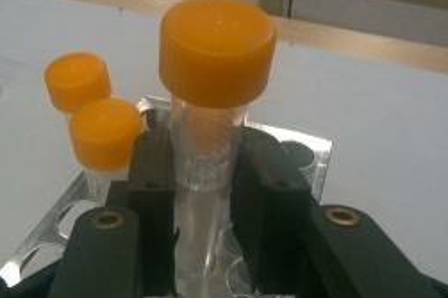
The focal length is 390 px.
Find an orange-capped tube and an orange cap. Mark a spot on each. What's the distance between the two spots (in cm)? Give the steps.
Orange-capped tube: at (75, 75), depth ≈ 12.5 cm
Orange cap: at (218, 36), depth ≈ 6.3 cm
Offset in the image plane ≈ 4.0 cm
Depth offset = 12.5 - 6.3 = 6.2 cm
Total distance = √(offset in the image plane² + depth offset²) = √(4.0² + 6.2²) = 7.4 cm
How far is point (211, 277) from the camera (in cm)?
13.6
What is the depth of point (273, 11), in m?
1.57
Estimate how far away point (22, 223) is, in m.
0.24
